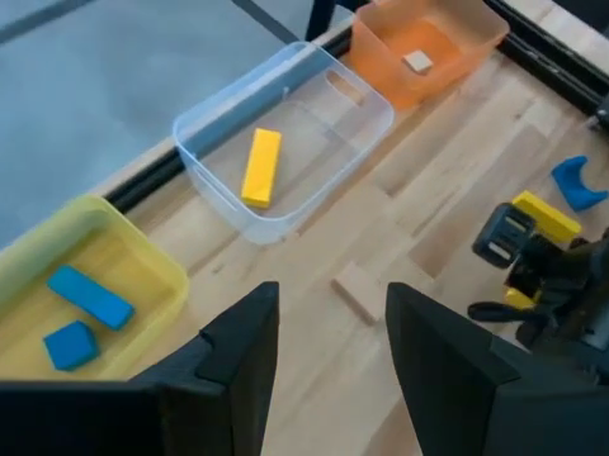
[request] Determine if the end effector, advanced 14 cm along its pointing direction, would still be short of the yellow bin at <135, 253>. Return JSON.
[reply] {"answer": true}
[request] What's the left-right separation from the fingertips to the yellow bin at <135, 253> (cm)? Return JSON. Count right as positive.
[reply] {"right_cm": -17.3}
